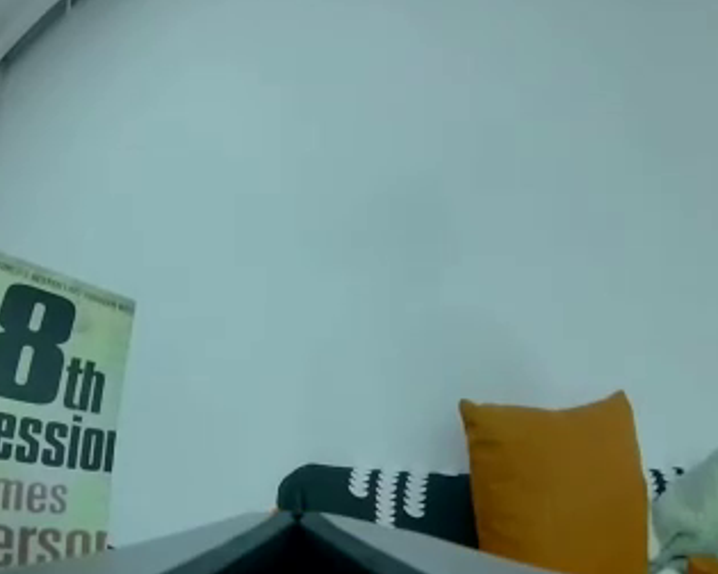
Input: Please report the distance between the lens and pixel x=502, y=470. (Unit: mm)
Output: 476
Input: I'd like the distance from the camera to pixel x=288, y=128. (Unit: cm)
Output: 78.5
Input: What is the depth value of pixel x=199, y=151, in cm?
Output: 84.1
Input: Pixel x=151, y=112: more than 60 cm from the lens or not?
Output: Yes
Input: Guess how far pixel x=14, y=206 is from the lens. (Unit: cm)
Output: 107.7
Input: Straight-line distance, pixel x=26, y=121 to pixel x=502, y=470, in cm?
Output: 212.2
